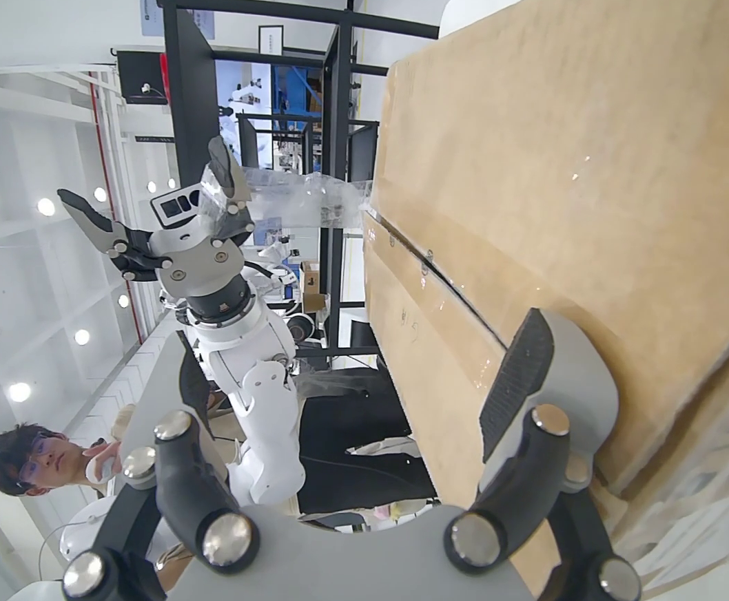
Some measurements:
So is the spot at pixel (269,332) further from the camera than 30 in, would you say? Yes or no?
no
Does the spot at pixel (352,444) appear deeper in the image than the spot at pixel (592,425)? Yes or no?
yes
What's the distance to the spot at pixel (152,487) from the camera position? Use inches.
2.8
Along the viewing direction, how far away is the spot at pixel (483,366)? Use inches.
5.7
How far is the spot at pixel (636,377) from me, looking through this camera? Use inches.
3.1
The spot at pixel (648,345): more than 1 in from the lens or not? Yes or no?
yes
